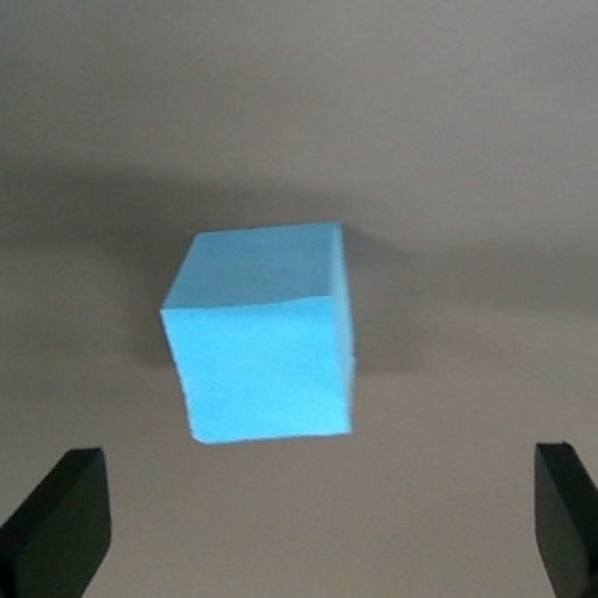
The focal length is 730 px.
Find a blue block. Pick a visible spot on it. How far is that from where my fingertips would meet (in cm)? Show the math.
Where the fingertips would meet: at (322, 458), depth ≈ 16.4 cm
Blue block: at (259, 334), depth ≈ 24.3 cm
Forward = object depth - fingertip depth = 24.3 - 16.4 = 7.9 cm
Right of the fingertips ≈ -2.6 cm
Down from the fingertips ≈ -1.3 cm
Total distance = sqrt(forward^2 + right^2 + down^2) = sqrt(7.9^2 + (-2.6)^2 + (-1.3)^2) = 8.4 cm
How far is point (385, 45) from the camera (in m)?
0.277
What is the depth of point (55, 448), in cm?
35.2
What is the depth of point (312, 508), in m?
0.369
